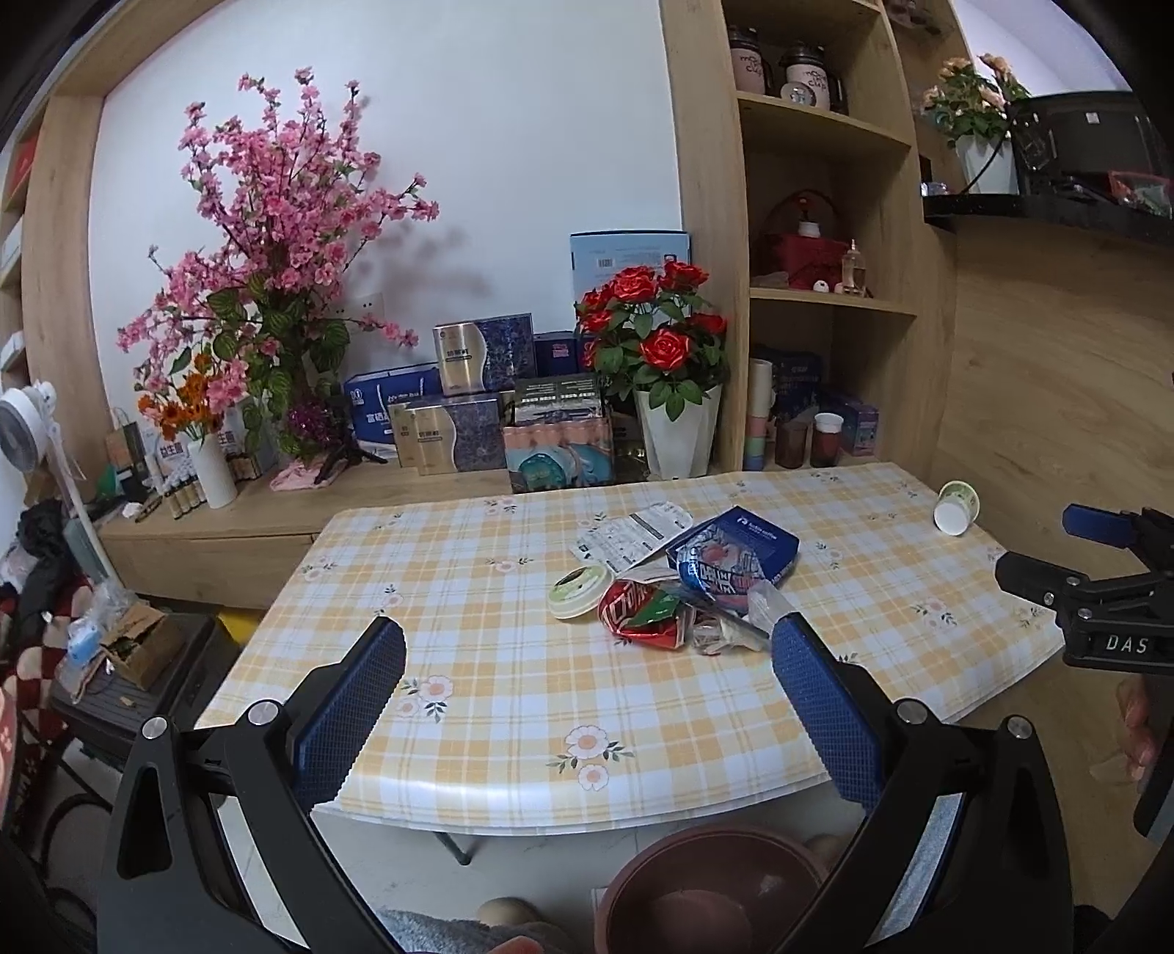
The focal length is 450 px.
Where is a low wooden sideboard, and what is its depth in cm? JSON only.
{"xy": [234, 555], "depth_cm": 85.7}
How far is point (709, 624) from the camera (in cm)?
43.8
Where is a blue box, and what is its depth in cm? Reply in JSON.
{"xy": [596, 253], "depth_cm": 91.3}
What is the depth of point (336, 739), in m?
0.070
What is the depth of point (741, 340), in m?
0.732
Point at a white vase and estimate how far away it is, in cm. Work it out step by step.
Position in the image: (679, 445)
Edge pixels: (644, 436), (714, 430)
Span in pixels = √((714 - 644)² + (436 - 430)²) = 70 px
Physical span ≈ 13.6 cm
Depth = focal length · physical span / span in pixels = 450 · 13.6 / 70 = 87.4 cm
